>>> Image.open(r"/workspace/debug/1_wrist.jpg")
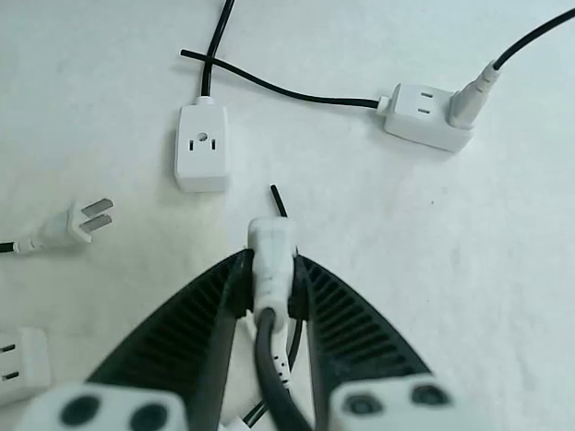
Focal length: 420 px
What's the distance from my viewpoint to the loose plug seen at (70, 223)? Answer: 216 mm.
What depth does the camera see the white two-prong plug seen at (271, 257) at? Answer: 130 mm.
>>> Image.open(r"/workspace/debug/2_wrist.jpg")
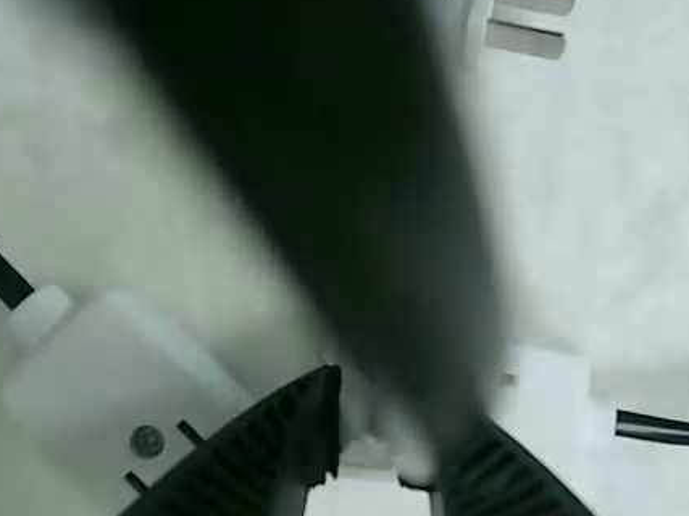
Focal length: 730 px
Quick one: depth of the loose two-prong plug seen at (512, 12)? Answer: 126 mm.
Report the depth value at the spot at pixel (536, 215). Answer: 128 mm.
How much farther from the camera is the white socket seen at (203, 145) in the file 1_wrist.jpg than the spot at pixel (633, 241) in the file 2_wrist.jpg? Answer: 99 mm.
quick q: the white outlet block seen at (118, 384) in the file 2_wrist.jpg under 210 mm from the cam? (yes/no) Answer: Yes.
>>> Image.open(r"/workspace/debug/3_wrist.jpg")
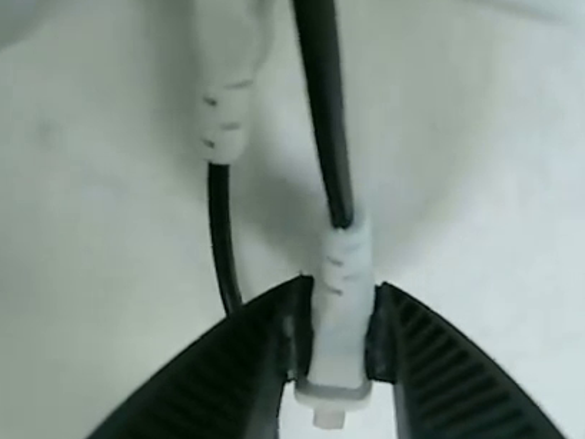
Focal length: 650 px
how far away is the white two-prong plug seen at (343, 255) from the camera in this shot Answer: 117 mm.
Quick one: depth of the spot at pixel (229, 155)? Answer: 113 mm.
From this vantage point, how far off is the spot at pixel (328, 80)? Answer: 95 mm.
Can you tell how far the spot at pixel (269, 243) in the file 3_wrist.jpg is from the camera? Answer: 132 mm.
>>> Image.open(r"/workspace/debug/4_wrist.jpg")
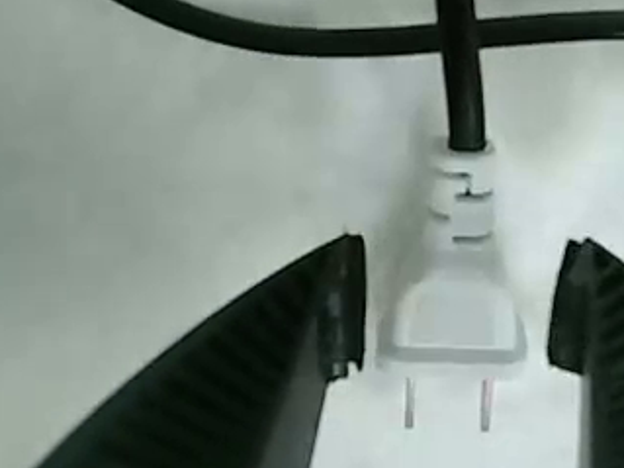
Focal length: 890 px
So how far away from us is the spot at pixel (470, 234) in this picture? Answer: 126 mm.
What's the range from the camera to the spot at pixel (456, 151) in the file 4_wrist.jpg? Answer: 122 mm.
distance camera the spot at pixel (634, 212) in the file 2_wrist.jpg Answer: 129 mm.
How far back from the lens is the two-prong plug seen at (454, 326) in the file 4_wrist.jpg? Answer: 128 mm.
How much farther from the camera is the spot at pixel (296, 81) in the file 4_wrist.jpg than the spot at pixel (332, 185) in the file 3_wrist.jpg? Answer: 24 mm.
